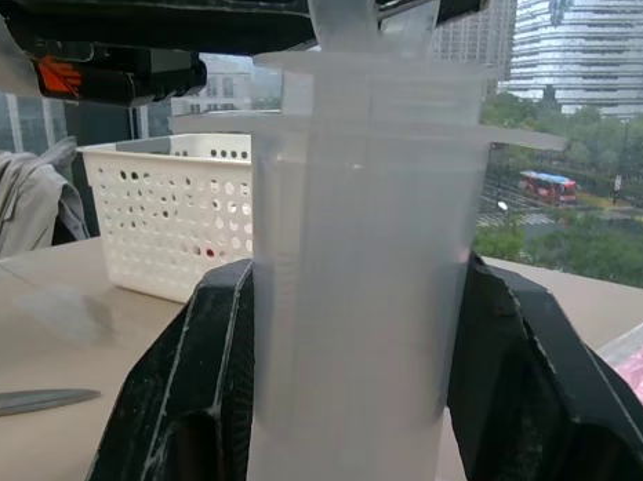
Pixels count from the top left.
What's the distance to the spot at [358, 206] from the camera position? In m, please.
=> ~0.077 metres
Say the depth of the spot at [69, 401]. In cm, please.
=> ~31.6 centimetres
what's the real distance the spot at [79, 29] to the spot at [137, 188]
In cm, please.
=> ~38.8 centimetres
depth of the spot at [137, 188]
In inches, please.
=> ~17.7 inches
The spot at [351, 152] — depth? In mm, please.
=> ~76 millimetres
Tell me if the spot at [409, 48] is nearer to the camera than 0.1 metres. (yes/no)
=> yes
